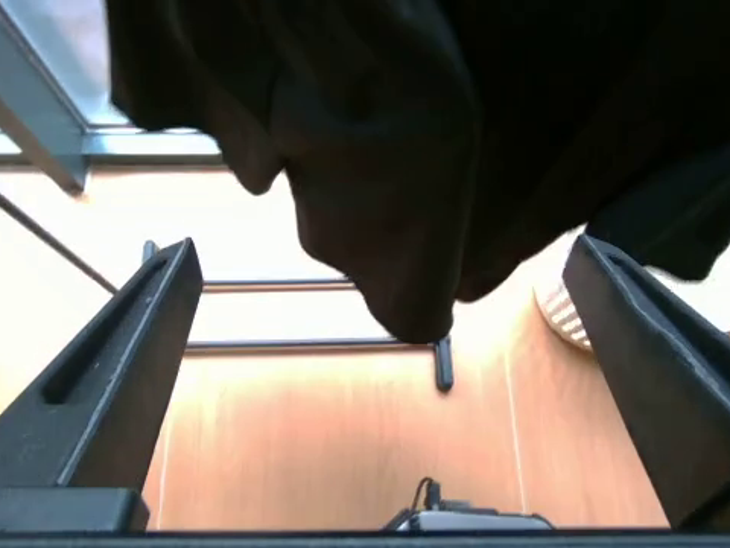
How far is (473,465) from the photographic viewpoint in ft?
3.725

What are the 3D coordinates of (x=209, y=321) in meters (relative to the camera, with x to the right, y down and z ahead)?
(-0.401, 0.122, 1.247)

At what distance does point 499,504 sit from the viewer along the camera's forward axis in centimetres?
110.0

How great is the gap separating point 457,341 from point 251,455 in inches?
22.40

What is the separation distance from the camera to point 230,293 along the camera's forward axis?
1284 mm

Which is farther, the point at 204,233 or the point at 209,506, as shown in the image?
the point at 204,233

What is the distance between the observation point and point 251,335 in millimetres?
1241

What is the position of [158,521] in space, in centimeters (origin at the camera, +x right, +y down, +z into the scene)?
(-44.4, 53.3, 103.4)

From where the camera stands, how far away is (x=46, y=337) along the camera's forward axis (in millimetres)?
1221

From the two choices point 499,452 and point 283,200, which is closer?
point 499,452

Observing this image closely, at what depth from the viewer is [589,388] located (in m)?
1.226

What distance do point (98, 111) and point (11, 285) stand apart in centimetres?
53.0

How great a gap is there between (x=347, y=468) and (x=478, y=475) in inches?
11.80

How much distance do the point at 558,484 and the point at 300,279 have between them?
0.789 metres

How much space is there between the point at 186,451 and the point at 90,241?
0.642 meters

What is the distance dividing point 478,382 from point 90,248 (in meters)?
1.087

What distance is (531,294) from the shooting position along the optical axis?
1.323m

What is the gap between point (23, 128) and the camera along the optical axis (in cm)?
108.7

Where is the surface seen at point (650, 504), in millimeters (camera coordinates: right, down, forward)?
(647, 524, 1124)

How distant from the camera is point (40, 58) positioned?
3.699ft
